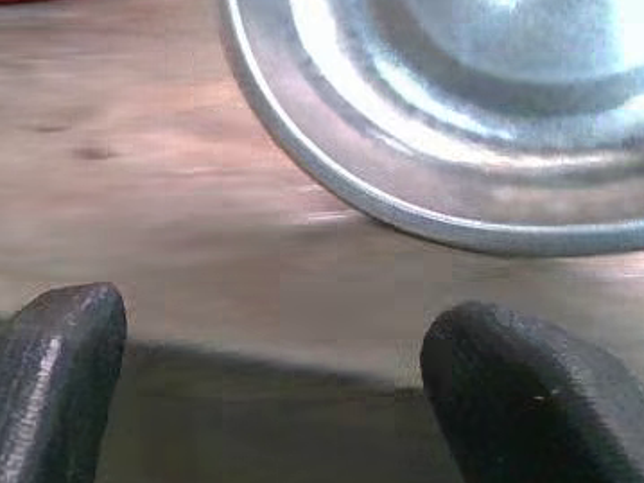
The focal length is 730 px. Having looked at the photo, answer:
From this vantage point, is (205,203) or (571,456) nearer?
(571,456)

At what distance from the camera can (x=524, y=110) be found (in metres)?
0.17

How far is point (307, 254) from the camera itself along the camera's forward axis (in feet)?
0.57

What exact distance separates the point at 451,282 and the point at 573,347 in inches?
3.36

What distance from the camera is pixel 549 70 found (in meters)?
0.17

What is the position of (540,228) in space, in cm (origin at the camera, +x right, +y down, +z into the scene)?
(4.4, -0.2, 15.5)

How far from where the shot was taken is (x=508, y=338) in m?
0.09

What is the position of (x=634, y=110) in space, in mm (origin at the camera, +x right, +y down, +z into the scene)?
(66, -28, 167)

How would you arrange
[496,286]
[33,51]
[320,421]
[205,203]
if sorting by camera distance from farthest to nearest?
1. [33,51]
2. [205,203]
3. [496,286]
4. [320,421]

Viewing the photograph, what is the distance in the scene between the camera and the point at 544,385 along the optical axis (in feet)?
0.25

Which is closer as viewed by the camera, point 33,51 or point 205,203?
point 205,203

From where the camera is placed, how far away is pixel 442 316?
105 mm

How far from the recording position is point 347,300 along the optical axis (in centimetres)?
15.9

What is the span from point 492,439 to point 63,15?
39.8cm

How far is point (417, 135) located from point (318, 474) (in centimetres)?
8.0

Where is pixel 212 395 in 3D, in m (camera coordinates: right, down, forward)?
(-0.022, 0.032, 0.148)

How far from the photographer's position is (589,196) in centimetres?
16.1

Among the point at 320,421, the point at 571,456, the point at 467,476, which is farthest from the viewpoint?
the point at 320,421

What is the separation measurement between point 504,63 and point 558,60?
0.037 feet

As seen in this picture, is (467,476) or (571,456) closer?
(571,456)

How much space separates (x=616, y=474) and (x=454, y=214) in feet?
0.32

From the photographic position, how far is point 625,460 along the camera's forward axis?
65 millimetres

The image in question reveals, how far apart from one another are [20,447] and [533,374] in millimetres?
51
